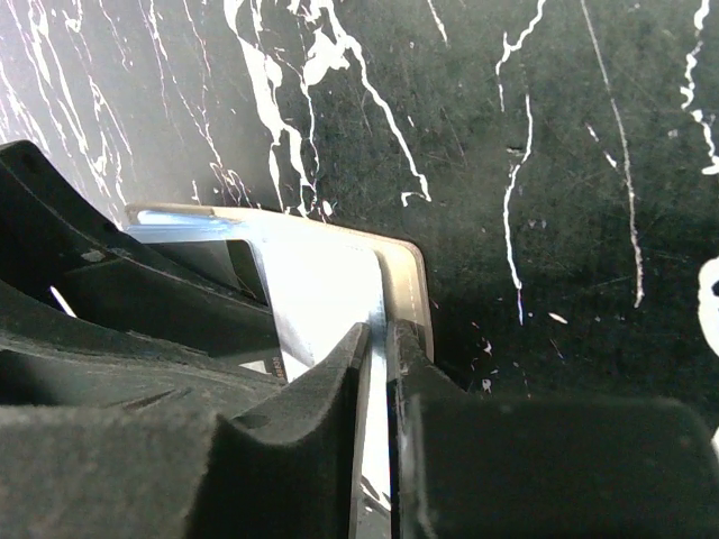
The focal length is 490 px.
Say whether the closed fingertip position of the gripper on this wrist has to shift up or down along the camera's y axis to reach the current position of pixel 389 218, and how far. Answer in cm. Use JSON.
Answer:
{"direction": "up", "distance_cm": 3.4}

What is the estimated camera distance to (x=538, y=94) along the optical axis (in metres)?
0.092

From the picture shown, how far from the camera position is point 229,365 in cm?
16.7

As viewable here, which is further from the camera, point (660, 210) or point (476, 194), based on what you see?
point (476, 194)

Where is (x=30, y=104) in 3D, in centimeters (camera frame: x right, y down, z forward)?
(-22.4, -11.3, 35.4)

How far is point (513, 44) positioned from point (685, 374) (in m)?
0.074

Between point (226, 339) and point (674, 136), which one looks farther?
point (226, 339)

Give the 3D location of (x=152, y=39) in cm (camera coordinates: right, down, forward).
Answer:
(-7.9, -8.8, 19.4)

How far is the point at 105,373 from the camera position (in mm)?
152

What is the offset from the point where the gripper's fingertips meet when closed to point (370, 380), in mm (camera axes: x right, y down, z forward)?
(-2, 17, 10)

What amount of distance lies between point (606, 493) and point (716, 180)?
7.1 centimetres

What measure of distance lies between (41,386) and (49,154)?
0.923ft

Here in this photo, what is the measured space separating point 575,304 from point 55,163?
390 mm

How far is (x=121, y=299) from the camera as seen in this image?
0.188m

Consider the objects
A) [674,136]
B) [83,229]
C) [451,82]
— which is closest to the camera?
[674,136]

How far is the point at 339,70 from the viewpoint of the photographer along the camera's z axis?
0.128m

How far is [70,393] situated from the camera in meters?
0.156

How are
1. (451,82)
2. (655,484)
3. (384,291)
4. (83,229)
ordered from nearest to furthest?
(655,484) → (451,82) → (384,291) → (83,229)

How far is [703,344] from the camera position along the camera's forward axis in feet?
0.287

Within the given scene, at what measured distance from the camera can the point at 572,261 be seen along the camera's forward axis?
101 millimetres

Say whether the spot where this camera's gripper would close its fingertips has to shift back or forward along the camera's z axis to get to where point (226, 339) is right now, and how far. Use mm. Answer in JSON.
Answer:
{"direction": "forward", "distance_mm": 47}

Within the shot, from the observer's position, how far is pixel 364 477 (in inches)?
8.65

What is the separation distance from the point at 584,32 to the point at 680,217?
3.7 cm

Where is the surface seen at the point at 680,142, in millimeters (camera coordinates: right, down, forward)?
(54, -22, 77)

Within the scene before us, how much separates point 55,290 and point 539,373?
0.565 ft

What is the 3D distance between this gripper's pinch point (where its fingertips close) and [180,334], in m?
0.087

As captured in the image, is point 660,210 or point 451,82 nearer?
point 660,210
